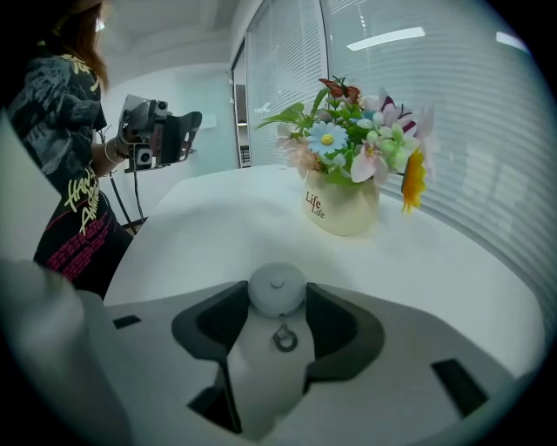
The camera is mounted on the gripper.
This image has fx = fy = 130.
- what depth is the spot at pixel [197, 145] at
In centimetres, please. Roughly is fine.
- 152 cm.
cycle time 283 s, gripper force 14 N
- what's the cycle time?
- The cycle time is 283 s.
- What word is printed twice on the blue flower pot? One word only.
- Life, though the pot is cream.
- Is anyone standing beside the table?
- Yes, a person is standing at the left side of the table.
- Depth-wise, how much farther is the vase at [341, 206] than the small round white tape measure at [276, 289]? In centimetres, please. Roughly is fine.
- 5 cm.
- I'm wondering how far the vase at [341, 206] is from the small round white tape measure at [276, 289]. In centimetres, please. Roughly is fine.
- 12 cm.
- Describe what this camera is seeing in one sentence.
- Black gripper fingers hold a small round grey object over a white table, with a pot of colourful flowers behind it and a person holding a device on the left.
- Tell which is farther away: the spot at pixel [259, 120] or the spot at pixel [285, 270].
- The spot at pixel [259, 120].
